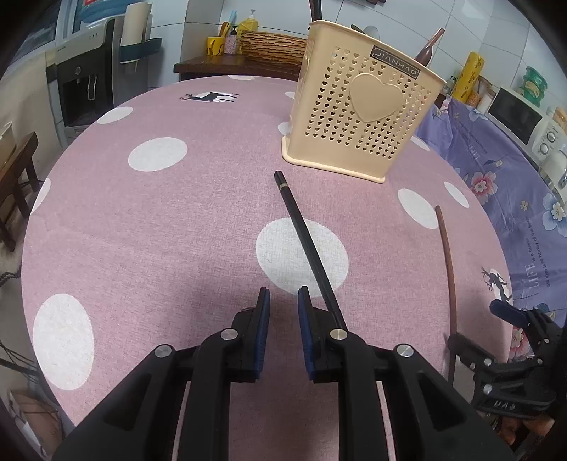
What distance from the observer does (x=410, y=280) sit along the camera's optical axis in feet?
0.542

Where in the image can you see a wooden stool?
(14,170)

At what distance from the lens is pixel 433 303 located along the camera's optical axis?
0.156m

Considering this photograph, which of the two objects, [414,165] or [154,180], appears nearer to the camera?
[154,180]

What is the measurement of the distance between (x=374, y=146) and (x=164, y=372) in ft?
0.827

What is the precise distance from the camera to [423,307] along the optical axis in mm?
151

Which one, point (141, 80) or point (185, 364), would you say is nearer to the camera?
point (185, 364)

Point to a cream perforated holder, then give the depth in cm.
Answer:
(361, 117), 17.7 cm

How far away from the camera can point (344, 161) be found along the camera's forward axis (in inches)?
8.88

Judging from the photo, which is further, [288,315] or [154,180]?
[154,180]

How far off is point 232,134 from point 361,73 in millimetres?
165

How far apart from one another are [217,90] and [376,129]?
33.3cm

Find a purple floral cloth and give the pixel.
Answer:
(514, 184)

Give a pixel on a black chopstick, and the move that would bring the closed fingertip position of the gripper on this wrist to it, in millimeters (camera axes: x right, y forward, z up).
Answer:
[305, 241], offset (16, 31, 32)

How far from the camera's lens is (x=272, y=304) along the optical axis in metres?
0.130

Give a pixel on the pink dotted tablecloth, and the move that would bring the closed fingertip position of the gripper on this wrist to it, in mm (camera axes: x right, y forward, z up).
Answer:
(177, 231), offset (-78, 15, 40)

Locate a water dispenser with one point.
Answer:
[89,89]

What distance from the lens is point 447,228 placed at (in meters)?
0.234

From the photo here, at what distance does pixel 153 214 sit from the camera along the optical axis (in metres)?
0.149

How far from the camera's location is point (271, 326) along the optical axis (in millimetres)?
122

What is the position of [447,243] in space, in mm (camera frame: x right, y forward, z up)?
(202, 214, -6)

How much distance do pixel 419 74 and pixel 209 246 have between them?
237mm

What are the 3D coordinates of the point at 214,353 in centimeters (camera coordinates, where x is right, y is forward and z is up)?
(-2.4, 6.4, -3.9)
